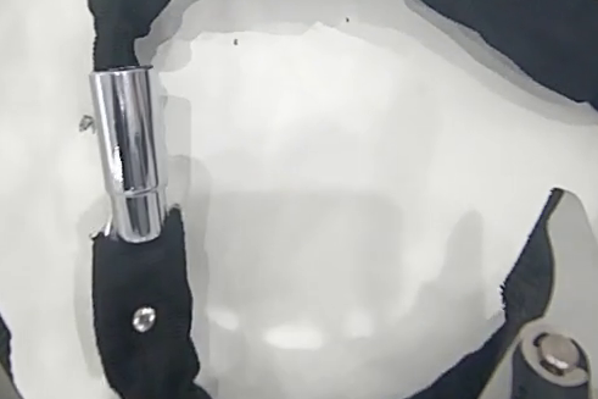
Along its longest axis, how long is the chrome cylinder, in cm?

Roughly 4.9 cm at its longest.

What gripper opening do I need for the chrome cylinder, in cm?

Somewhere near 1.7 cm.

